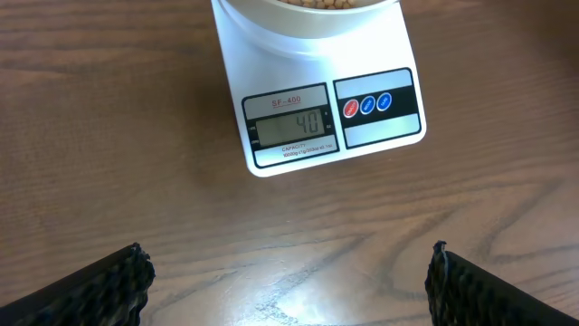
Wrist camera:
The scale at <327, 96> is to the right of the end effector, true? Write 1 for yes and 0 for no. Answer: 1
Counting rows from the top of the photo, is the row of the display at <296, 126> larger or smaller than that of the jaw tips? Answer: smaller
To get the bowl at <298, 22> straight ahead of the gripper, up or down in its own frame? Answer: up
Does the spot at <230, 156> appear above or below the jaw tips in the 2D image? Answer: above
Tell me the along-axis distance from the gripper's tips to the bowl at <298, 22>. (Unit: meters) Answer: 0.112 meters
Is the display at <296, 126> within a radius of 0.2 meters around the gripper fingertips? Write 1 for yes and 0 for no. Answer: 1
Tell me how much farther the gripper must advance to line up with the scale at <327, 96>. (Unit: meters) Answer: 0.158 meters
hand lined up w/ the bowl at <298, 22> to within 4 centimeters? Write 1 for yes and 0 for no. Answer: 0
